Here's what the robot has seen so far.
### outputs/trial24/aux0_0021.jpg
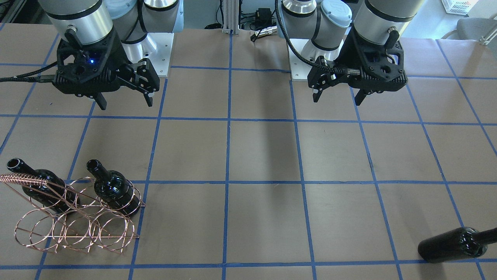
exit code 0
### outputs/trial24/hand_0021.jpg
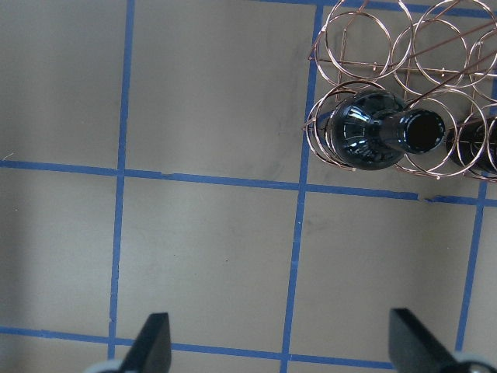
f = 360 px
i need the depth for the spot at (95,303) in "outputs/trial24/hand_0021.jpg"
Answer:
about 503 mm
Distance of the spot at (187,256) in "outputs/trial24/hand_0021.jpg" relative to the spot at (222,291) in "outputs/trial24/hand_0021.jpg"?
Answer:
about 69 mm
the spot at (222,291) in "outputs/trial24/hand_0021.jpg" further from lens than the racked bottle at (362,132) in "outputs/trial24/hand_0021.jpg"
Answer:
yes
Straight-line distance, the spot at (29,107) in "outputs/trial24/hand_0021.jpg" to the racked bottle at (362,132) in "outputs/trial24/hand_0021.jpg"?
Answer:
about 435 mm
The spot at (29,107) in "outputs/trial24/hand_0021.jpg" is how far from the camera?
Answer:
about 479 mm
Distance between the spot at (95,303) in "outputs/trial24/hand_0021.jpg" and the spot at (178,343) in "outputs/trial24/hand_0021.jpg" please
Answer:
about 129 mm
